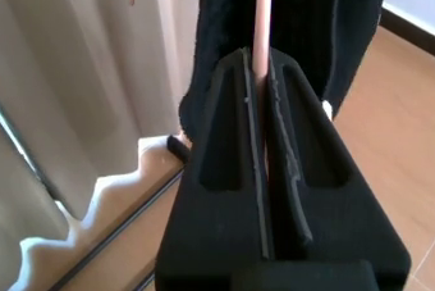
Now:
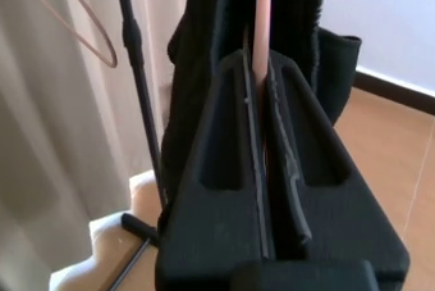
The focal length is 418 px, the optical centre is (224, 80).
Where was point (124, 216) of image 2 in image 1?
[170, 138]
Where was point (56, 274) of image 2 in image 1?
[102, 180]
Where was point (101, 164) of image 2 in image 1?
[157, 88]
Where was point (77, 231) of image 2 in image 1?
[127, 146]
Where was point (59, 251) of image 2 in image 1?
[107, 161]
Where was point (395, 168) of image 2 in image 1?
out of view
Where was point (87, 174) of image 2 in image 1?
[142, 95]
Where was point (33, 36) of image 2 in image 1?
out of view
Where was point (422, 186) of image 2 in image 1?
out of view
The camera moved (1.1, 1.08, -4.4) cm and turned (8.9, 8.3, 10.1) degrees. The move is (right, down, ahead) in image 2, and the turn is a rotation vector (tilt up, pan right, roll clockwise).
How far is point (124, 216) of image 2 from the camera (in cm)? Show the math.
Same point in image 1: (170, 138)
Lens distortion: small
Without the rotation = (170, 138) rotated by (-8.9, -8.3, -10.1) degrees = (122, 224)
Shift in y = 224 − 216 = 8 px, too small to triangulate
Estimated depth ≈ 130.7 cm
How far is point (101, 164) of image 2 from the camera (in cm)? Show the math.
Same point in image 1: (157, 88)
Lens distortion: small
Without the rotation = (157, 88) rotated by (-8.9, -8.3, -10.1) degrees = (100, 173)
Shift in y = 173 − 164 = 9 px, too small to triangulate
Estimated depth ≈ 115.0 cm
